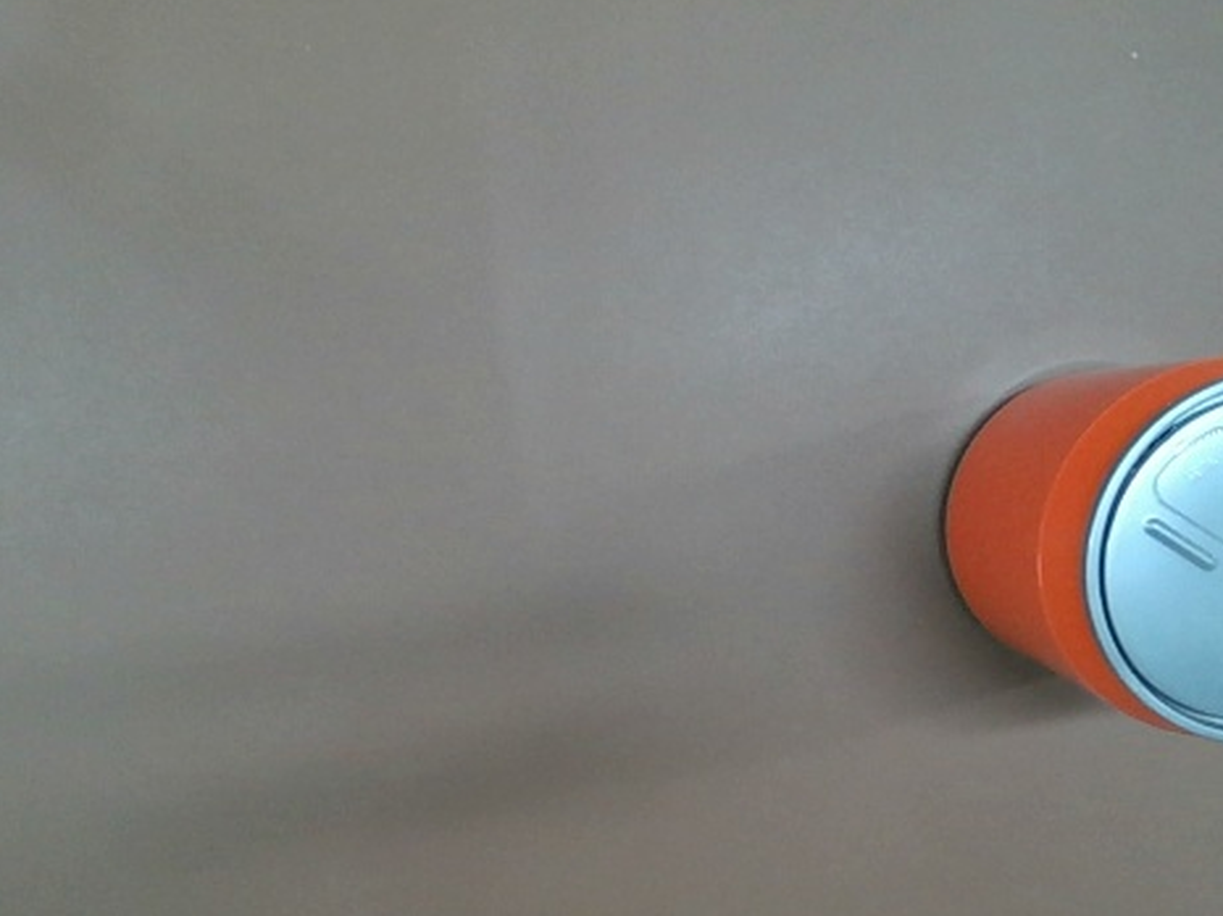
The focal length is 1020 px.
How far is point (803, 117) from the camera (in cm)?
60.2
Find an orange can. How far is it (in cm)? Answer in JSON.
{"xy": [1219, 538], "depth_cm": 43.9}
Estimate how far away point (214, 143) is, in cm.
60.7
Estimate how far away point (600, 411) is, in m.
0.632
